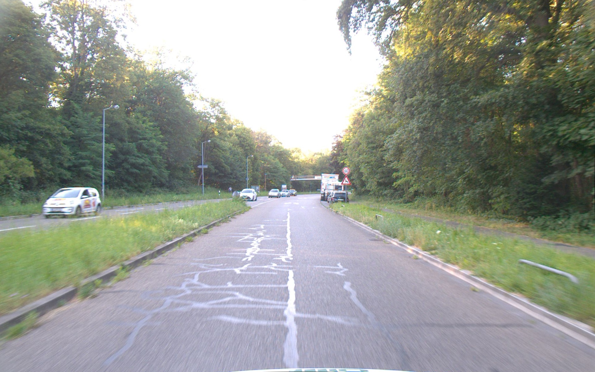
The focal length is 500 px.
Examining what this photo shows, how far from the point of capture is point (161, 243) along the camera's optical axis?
12.2m

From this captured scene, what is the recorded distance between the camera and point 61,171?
41603 millimetres

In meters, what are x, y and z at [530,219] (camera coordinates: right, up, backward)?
(8.73, -1.35, -19.14)

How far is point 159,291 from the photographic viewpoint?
7.62 m

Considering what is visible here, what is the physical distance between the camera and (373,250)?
43.0 feet

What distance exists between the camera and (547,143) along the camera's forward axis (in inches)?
660

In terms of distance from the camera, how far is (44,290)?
6529 mm

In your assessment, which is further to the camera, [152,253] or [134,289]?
[152,253]

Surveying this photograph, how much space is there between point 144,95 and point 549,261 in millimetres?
64179

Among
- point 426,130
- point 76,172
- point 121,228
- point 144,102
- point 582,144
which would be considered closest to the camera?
point 121,228

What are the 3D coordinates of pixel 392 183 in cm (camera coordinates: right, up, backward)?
(937, -11, -5197)

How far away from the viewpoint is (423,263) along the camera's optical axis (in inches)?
425

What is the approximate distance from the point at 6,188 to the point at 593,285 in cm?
3485

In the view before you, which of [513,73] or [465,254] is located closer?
[465,254]

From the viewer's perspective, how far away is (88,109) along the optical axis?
50.8 metres

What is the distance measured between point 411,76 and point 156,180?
174 ft

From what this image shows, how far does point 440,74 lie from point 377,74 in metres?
17.6

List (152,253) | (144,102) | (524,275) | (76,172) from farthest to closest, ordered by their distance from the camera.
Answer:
(144,102) → (76,172) → (152,253) → (524,275)

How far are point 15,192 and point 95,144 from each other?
47.9ft

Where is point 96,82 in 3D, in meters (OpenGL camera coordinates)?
(-19.27, 8.98, -46.89)

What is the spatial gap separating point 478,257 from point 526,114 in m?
9.79

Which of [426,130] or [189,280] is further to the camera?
[426,130]

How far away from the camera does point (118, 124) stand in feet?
168
